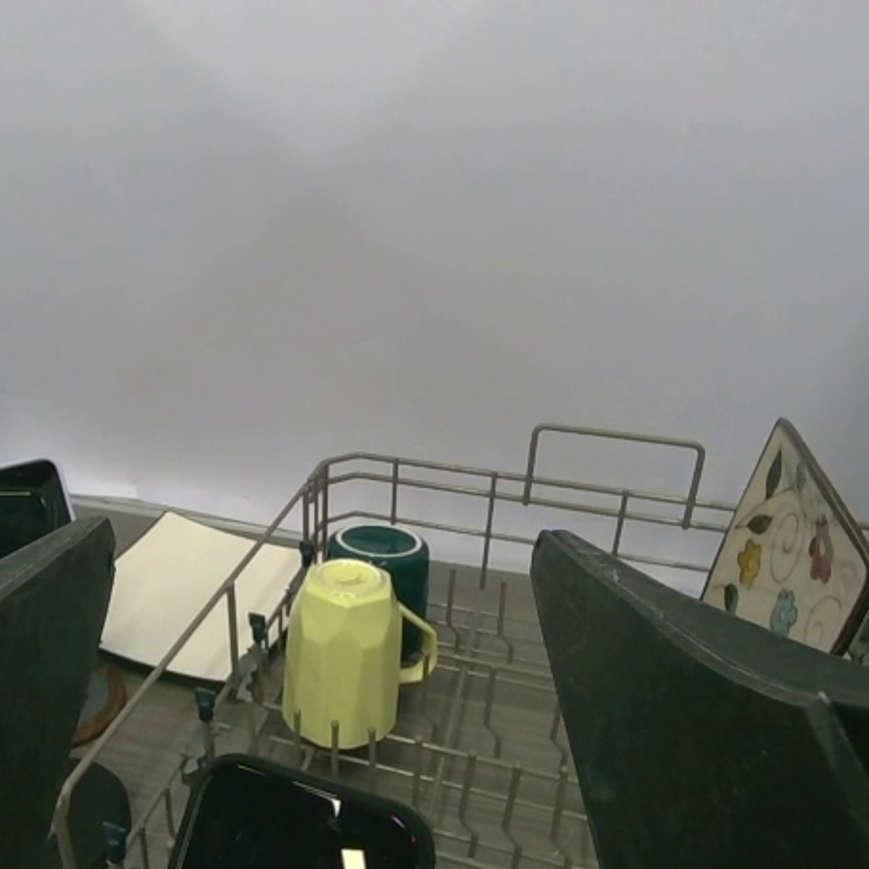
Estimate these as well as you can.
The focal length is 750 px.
Q1. what is distance of the phone near [277, 837] to the camera
Give it in m. Digits only.
A1. 0.217

Q2. side-to-side offset of the phone near [277, 837] from fingertips
Give it in m. Digits only. Count left as positive.
A2. +0.013

